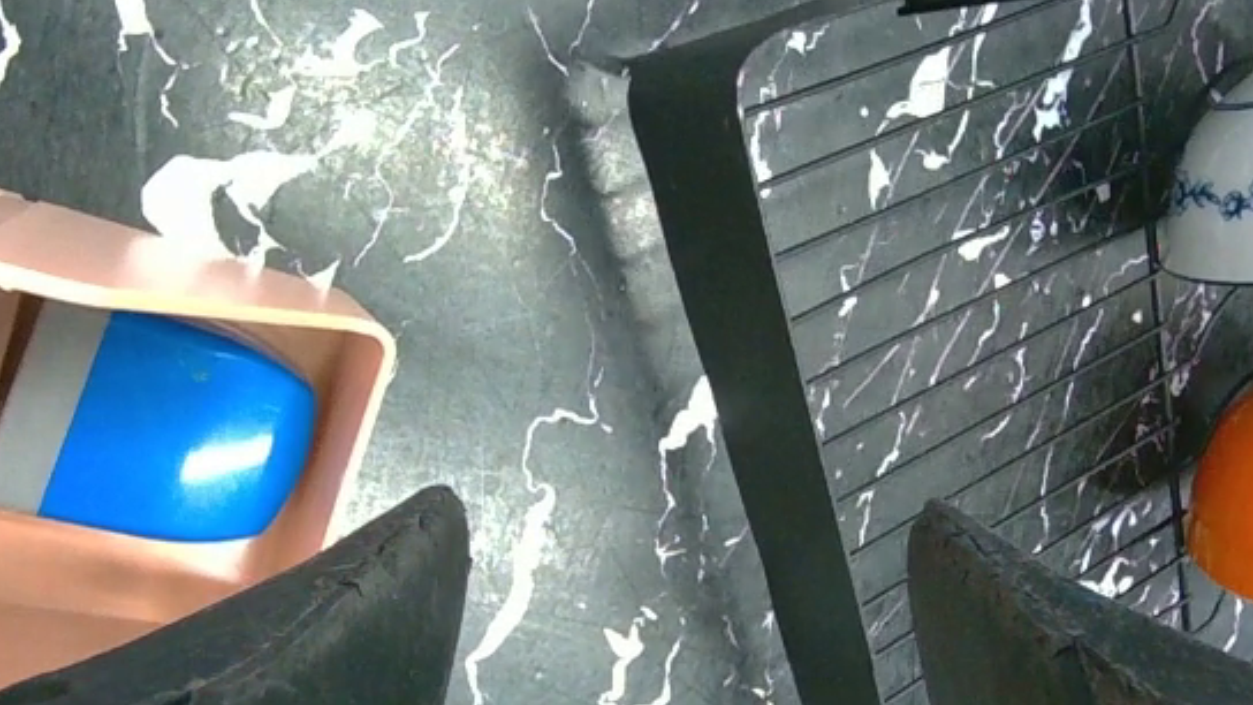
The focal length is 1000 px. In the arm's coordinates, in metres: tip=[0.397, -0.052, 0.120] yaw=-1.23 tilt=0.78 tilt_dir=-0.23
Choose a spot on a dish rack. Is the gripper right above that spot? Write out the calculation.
Dish rack: at (910, 139)
Spot straight below the gripper: (482, 372)
Error right in the picture ≈ 0.124 m
Error up in the picture ≈ 0.055 m
Picture right, in the arm's axes = (cos(yaw), sin(yaw)) = (cos(-1.23), sin(-1.23)) = (0.334, -0.942)
Picture up, in the arm's axes = (-sin(yaw), cos(yaw)) = (0.942, 0.334)
Move = error right × picture right + error up × picture up = 0.124 × (0.334, -0.942) + 0.055 × (0.942, 0.334) = (0.093, -0.098) m
New position = tip + move = (0.397, -0.052) + (0.093, -0.098) = (0.490, -0.150) m
Length of the move = √(0.093² + (-0.098)²) = 0.135 m
Lined up (within 0.02 m)? 0.135 ≥ 0.02, so no
